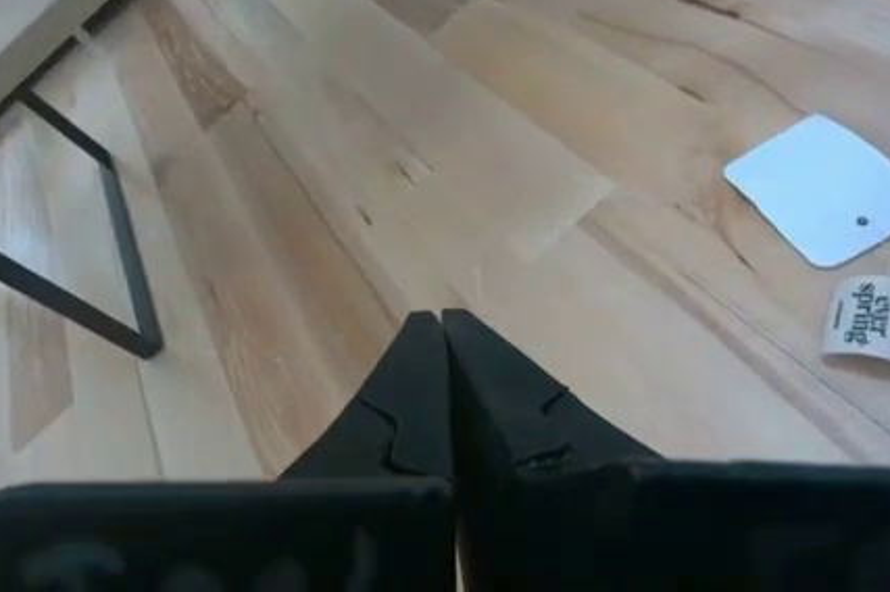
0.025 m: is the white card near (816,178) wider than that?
yes
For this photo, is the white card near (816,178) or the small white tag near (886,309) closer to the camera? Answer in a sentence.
Between the white card near (816,178) and the small white tag near (886,309), the one that comes first in depth is the small white tag.
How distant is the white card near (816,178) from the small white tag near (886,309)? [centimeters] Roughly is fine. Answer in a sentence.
A straight line from the small white tag near (886,309) to the white card near (816,178) would be 5 cm long.
